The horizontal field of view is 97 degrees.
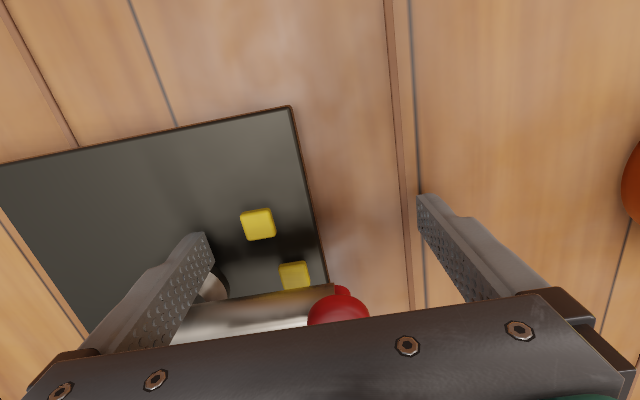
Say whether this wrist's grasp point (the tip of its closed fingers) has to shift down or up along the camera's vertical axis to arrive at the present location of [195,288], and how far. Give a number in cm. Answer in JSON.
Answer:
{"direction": "down", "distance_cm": 2.6}

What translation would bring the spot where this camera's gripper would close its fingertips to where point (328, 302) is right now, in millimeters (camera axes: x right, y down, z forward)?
(8, 27, -33)

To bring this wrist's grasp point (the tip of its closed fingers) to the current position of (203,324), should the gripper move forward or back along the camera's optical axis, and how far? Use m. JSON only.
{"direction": "back", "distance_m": 0.020}

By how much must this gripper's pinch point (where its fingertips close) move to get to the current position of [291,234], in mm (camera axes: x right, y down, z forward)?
(-11, 3, 4)

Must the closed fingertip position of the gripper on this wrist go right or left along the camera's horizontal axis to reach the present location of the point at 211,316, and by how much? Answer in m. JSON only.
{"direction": "left", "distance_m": 0.045}

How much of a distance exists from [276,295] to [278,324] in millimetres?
13

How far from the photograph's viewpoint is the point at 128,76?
0.444ft

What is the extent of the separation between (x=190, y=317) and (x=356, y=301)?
0.078 metres

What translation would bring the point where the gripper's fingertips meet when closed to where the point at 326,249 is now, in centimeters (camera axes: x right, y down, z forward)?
(0.9, 1.4, 2.2)

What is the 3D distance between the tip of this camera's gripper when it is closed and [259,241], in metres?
0.030

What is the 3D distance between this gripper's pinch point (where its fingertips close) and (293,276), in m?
0.030

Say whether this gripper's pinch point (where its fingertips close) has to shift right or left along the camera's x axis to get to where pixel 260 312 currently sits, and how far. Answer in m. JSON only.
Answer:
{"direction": "left", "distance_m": 0.022}

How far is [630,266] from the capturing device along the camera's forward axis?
0.180 meters

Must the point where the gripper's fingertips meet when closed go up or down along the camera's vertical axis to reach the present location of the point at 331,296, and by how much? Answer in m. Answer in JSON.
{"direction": "down", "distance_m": 0.025}

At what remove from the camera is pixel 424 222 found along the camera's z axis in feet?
0.441

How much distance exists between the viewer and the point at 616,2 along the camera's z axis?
12.5 cm

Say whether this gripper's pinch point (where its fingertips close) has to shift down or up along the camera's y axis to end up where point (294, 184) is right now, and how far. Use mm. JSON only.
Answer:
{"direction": "up", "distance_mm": 24}

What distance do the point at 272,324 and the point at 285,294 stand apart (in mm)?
14

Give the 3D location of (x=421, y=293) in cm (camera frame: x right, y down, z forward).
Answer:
(6.7, 6.1, 18.8)

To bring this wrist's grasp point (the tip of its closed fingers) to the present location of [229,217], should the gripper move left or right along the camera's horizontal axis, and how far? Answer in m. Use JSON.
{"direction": "left", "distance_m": 0.043}
